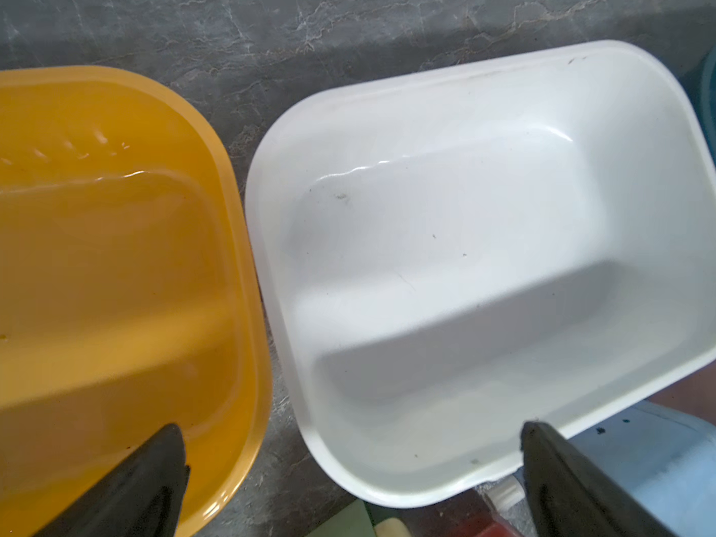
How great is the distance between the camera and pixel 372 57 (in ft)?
0.716

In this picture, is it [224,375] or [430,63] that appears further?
[430,63]

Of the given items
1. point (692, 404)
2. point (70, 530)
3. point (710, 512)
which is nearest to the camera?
point (70, 530)

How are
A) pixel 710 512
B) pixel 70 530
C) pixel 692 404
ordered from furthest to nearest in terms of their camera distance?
pixel 692 404 → pixel 710 512 → pixel 70 530

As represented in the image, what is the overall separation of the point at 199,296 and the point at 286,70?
0.449 ft

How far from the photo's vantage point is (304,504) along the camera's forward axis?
0.188 m

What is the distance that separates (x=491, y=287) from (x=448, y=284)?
0.030 metres

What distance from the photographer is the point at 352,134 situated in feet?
0.558

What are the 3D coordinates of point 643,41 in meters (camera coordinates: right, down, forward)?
(0.230, -0.172, 0.275)

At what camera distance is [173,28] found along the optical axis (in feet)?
0.627

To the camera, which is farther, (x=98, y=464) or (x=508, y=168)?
(x=508, y=168)

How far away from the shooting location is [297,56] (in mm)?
207

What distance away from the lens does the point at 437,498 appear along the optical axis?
0.449ft

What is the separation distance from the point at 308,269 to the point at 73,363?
4.86 inches

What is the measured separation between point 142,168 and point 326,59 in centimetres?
12.5

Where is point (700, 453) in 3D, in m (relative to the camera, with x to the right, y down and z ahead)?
(0.148, 0.075, 0.155)

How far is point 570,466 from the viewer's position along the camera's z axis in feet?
0.245

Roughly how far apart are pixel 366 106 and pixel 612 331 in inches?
8.14

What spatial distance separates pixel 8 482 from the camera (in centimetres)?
15.6

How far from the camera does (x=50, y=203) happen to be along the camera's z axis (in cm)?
16.7

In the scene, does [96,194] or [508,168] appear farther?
[508,168]

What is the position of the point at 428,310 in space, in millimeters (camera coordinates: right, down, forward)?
(43, 23, 211)

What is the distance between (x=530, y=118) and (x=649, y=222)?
96mm
